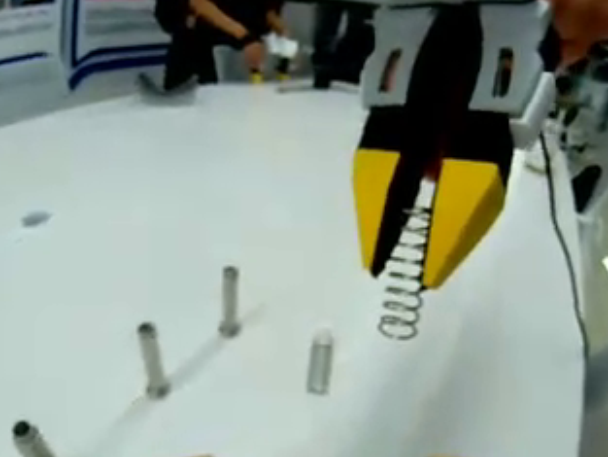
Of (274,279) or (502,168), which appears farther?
(274,279)

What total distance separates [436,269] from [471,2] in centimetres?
11.8

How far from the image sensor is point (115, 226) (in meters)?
0.43

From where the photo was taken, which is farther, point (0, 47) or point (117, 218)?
point (0, 47)

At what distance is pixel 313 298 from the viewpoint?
0.36m

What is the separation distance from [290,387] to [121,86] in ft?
7.97

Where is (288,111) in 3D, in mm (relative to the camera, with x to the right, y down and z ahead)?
(-42, -312, 1073)

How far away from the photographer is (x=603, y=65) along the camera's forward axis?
4535 mm

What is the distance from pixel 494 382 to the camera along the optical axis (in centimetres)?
29.0

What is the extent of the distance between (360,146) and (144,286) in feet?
0.86

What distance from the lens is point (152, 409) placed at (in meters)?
0.23

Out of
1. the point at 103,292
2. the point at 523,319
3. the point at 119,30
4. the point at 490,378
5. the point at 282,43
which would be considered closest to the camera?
the point at 490,378

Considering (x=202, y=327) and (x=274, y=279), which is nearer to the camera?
(x=202, y=327)

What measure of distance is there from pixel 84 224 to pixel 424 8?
41.5 centimetres

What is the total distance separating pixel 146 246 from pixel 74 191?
19.2 centimetres

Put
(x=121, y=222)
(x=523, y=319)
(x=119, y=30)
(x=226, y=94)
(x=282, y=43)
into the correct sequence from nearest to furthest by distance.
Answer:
(x=523, y=319), (x=121, y=222), (x=226, y=94), (x=282, y=43), (x=119, y=30)

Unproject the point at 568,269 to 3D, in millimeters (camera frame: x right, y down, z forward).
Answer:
(365, 49, 485)

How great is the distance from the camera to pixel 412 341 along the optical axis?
1.075 ft

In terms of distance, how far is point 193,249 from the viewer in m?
0.41

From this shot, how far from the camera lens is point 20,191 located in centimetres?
48.7

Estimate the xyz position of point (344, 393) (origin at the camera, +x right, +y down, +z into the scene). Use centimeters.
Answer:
(2.8, 11.5, 27.0)

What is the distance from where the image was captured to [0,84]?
0.76 m

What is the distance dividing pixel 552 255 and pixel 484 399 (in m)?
0.34
